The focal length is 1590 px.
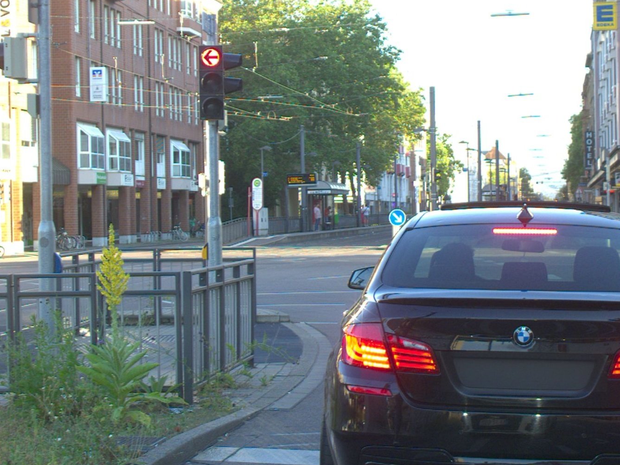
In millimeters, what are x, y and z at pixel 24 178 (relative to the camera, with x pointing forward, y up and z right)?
(69039, 2352, -12431)

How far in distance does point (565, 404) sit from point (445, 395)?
495 millimetres

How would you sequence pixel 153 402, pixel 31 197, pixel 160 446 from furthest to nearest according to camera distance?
pixel 31 197 > pixel 153 402 > pixel 160 446

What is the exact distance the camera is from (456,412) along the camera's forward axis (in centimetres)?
659

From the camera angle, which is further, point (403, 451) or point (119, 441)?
point (119, 441)

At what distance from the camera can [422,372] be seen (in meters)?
6.74

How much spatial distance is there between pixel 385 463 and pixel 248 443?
340 cm

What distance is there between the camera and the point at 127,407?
10.2 m

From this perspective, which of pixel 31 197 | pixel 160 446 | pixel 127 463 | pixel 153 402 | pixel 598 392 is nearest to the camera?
pixel 598 392

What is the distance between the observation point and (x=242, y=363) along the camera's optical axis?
41.7 ft

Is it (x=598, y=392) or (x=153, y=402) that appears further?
(x=153, y=402)

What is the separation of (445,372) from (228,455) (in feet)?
10.2

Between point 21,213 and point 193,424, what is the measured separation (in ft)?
195

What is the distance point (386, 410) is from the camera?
22.1ft

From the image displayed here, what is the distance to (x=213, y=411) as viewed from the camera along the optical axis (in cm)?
1127

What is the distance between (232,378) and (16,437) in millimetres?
2335

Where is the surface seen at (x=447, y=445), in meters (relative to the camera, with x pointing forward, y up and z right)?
(6.73, -0.90, 0.58)

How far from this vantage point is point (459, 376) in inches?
266

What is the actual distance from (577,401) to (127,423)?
4080mm

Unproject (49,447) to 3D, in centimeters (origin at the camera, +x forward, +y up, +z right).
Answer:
(925, -125, -152)

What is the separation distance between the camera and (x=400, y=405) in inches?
264

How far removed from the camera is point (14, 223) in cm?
6859

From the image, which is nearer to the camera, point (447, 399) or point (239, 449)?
point (447, 399)
